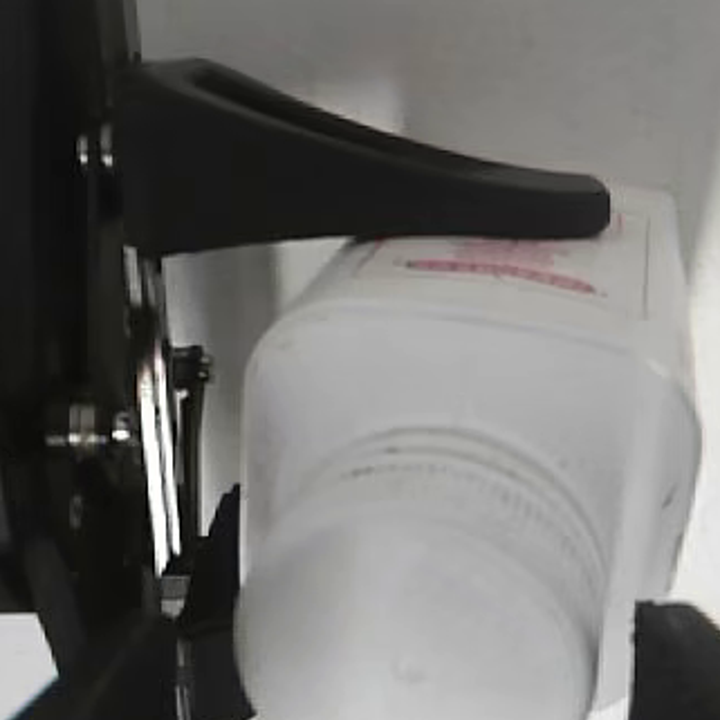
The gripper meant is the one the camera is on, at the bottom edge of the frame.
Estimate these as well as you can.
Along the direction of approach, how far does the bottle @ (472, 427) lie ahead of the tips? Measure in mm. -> 21 millimeters
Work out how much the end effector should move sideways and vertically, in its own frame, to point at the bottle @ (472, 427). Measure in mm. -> 9 millimeters to the right and 23 millimeters up
